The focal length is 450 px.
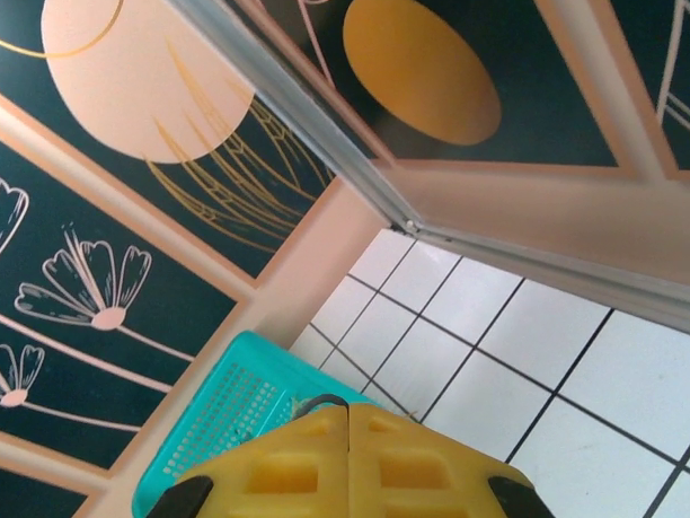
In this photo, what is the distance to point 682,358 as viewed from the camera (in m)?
0.341

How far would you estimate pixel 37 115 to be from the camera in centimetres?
51.1

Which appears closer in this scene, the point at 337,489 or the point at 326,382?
the point at 337,489

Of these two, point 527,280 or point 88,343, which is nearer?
point 527,280

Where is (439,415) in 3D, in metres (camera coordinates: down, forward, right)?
(0.161, 0.455, 0.096)

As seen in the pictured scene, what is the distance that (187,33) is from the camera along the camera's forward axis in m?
0.566

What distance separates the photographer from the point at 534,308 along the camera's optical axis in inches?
17.86

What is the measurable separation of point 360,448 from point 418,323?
0.493 metres

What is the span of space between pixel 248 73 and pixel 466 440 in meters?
0.522

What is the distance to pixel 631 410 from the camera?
1.123 ft

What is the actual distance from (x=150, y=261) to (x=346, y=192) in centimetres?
31.4

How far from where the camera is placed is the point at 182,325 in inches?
25.34

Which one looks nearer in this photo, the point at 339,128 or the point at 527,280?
the point at 527,280

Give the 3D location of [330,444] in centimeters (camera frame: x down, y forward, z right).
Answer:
(3.0, 7.3, -0.2)

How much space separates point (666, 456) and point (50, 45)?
2.320 ft

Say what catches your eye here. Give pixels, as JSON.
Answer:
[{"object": "fine black wire", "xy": [323, 400]}]

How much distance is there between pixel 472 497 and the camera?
0.058 metres

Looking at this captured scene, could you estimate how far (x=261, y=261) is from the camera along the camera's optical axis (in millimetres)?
679
